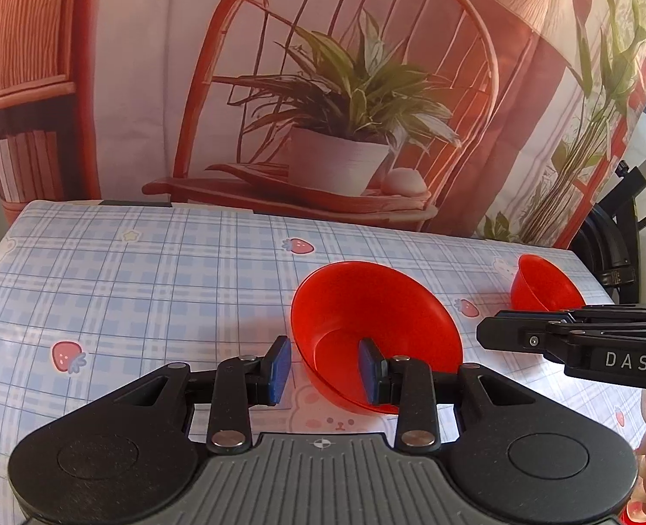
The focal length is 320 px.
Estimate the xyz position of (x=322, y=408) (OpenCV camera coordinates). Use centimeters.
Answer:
(0.0, 8.9, 18.2)

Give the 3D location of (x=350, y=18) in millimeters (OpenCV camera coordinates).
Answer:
(28, -250, 259)

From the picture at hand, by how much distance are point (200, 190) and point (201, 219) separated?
111 mm

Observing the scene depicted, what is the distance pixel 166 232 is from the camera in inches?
10.11

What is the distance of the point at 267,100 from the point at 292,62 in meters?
0.05

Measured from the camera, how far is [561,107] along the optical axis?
371mm

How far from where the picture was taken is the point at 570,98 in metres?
0.36

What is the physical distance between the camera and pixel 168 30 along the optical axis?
0.23m

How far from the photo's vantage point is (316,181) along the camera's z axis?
15.75 inches

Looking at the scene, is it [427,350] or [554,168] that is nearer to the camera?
[427,350]

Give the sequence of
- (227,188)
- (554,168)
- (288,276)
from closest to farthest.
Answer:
(288,276)
(227,188)
(554,168)

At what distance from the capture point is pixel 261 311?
225 mm

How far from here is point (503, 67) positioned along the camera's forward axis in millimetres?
319

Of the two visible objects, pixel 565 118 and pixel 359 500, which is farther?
pixel 565 118

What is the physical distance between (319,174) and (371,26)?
19.4 centimetres

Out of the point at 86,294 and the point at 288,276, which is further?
the point at 288,276

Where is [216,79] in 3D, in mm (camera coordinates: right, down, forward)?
(-110, -189, 280)

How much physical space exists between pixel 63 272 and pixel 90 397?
11.1 cm

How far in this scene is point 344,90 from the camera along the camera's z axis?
31.9cm

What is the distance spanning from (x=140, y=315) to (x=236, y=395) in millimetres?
155

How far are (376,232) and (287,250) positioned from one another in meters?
0.11

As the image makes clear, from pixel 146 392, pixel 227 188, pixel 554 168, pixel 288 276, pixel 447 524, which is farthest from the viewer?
pixel 554 168

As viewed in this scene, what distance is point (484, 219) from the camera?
1.755 ft
